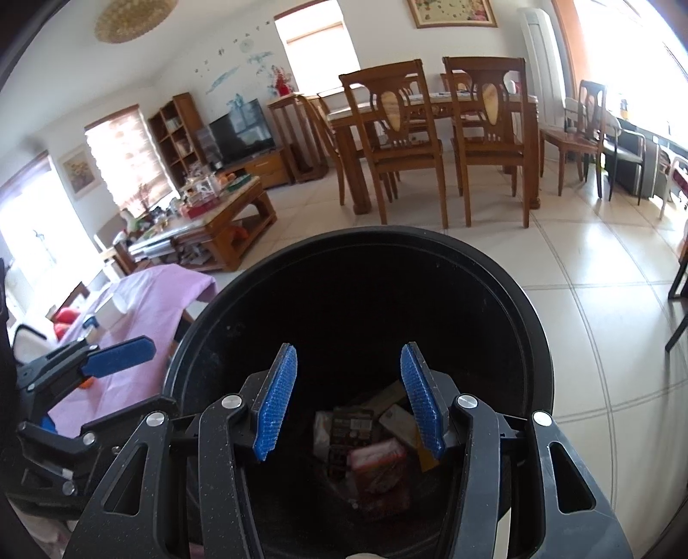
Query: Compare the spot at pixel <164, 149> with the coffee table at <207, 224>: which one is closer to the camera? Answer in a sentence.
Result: Pretty sure it's the coffee table at <207, 224>.
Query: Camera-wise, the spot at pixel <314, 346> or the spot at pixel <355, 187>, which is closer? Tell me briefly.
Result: Should be the spot at pixel <314, 346>.
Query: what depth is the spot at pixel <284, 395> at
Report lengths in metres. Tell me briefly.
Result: 0.099 m, roughly.
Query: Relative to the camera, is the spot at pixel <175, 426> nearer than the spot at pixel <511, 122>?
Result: Yes
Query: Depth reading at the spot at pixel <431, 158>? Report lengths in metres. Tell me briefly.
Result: Close to 1.292 m.
